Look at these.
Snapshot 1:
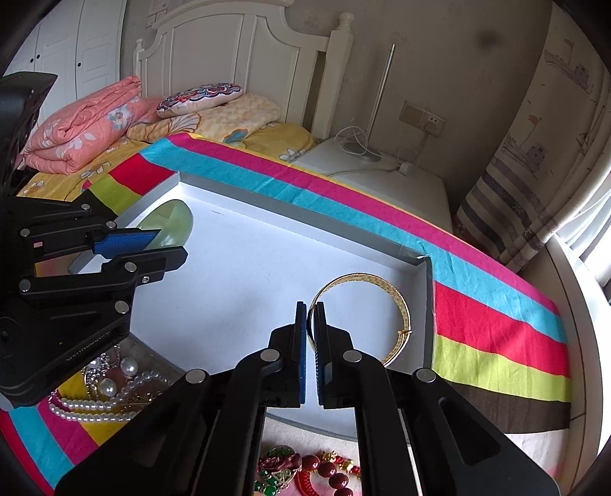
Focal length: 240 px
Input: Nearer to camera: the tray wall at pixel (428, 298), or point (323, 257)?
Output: the tray wall at pixel (428, 298)
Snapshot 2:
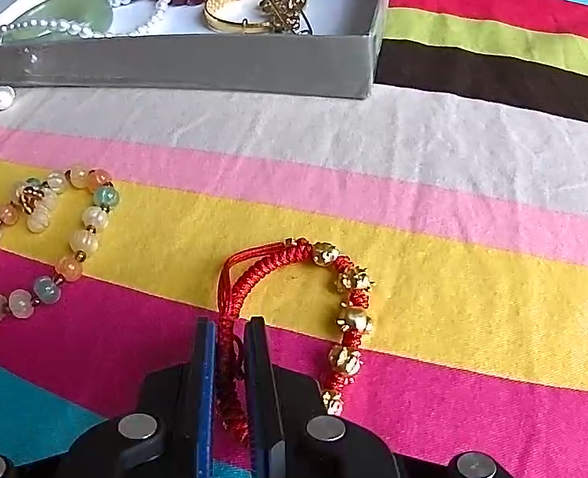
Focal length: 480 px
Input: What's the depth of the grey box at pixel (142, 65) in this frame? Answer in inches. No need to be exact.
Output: 8 in
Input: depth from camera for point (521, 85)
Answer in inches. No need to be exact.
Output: 8 in
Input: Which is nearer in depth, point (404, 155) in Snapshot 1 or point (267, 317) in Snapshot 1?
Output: point (267, 317) in Snapshot 1
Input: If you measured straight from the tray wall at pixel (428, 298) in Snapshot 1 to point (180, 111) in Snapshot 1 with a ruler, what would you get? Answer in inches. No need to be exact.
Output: 37 in
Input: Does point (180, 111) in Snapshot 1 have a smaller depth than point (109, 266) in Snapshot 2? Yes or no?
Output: no
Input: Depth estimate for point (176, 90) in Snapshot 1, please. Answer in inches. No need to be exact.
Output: 39 in
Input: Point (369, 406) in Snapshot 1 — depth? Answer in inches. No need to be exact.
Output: 2 in
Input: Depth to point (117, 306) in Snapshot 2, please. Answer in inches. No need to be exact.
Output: 6 in
